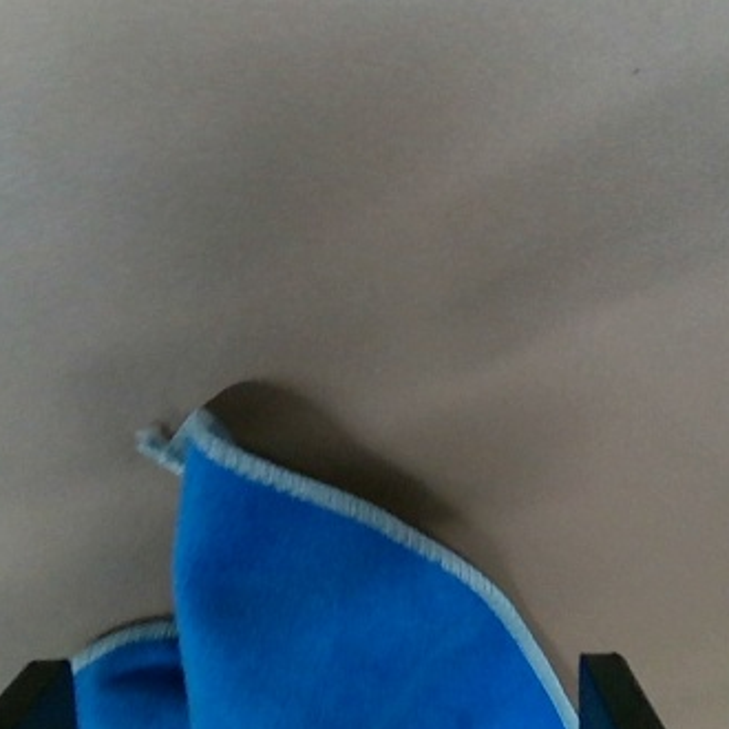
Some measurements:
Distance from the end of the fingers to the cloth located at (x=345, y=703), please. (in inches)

2.9 inches

